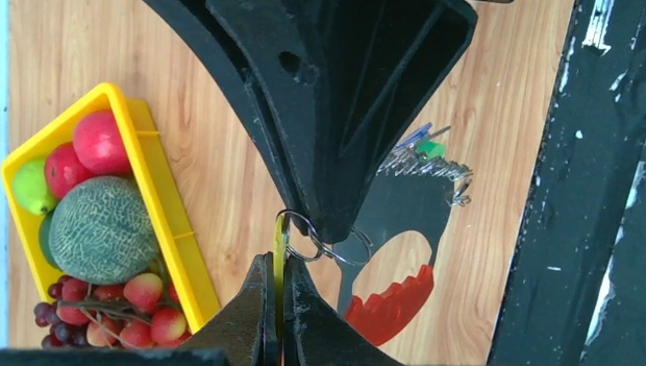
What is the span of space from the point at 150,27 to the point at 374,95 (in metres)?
0.48

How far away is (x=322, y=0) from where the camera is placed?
0.290 ft

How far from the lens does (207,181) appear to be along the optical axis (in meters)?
0.51

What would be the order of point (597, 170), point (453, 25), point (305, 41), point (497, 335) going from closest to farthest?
point (305, 41) < point (453, 25) < point (597, 170) < point (497, 335)

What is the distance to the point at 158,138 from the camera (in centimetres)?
52.2

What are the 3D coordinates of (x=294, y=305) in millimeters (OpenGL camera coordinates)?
(-7, -28, -102)

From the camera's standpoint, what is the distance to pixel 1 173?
1.846 feet

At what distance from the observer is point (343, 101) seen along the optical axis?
12.0 centimetres

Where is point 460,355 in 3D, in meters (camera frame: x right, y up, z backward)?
(0.123, -0.155, -0.408)

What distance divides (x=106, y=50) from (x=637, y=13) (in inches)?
21.13

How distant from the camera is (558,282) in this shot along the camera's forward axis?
37.1 cm

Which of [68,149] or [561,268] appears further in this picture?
[68,149]

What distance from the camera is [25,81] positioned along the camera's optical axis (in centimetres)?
62.3

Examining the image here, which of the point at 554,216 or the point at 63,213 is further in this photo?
the point at 63,213

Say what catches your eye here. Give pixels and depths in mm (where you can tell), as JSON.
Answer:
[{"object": "tray", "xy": [170, 228], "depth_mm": 476}, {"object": "keyring", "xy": [314, 239]}, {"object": "red tag", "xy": [392, 308]}]

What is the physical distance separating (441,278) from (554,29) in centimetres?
21.9

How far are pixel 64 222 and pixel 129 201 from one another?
0.221ft

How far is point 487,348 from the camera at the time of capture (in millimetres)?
398
